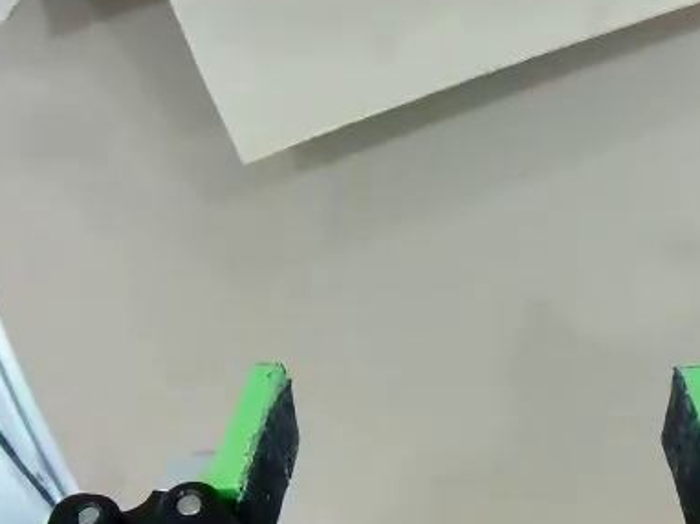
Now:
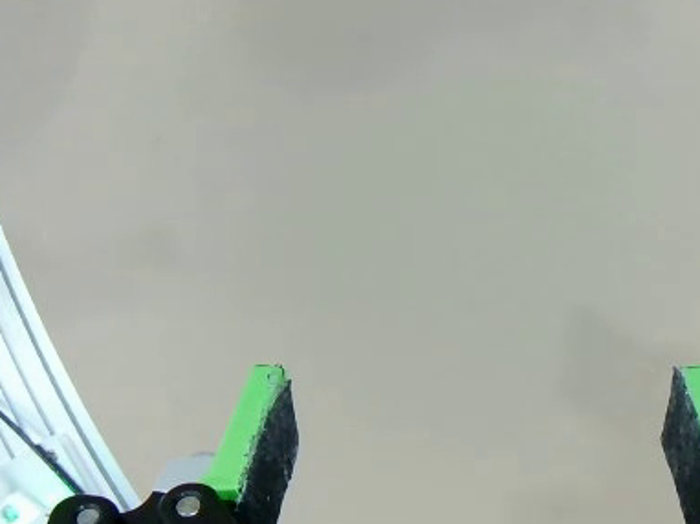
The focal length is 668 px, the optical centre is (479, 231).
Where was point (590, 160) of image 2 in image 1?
[543, 207]
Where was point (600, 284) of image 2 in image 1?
[531, 326]
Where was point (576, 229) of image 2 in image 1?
[517, 271]
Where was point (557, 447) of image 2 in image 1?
[466, 468]
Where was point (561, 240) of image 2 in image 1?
[502, 279]
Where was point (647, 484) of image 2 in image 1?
[544, 512]
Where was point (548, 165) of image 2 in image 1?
[502, 205]
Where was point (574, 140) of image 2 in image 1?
[531, 185]
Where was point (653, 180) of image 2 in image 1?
[599, 238]
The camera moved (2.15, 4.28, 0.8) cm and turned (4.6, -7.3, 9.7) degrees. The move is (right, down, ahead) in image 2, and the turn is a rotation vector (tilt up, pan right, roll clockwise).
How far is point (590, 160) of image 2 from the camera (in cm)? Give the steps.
In image 1: (543, 207)
Lens distortion: small
With the camera's turn undone = (543, 207) rotated by (-4.6, 7.3, -9.7) degrees = (630, 243)
Parallax in y = 243 - 160 = 83 px
Pixels from centre = 243 - 231 = 12 px
Depth = (focal length × move down - pixels from centre × move ahead) / parallax = (668 × 4.28 - 12 × 0.8) / 83 = (2859.04 - 9.6) / 83 = 2849.44 / 83 = 34.3 cm
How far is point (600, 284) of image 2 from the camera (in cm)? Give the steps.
In image 1: (531, 326)
Lens distortion: small
With the camera's turn undone = (531, 326) rotated by (-4.6, 7.3, -9.7) degrees = (640, 366)
Parallax in y = 366 - 284 = 82 px
Pixels from centre = 366 - 231 = 135 px
Depth = (focal length × move down - pixels from centre × move ahead) / parallax = (668 × 4.28 - 135 × 0.8) / 82 = (2859.04 - 108) / 82 = 2751.04 / 82 = 33.5 cm
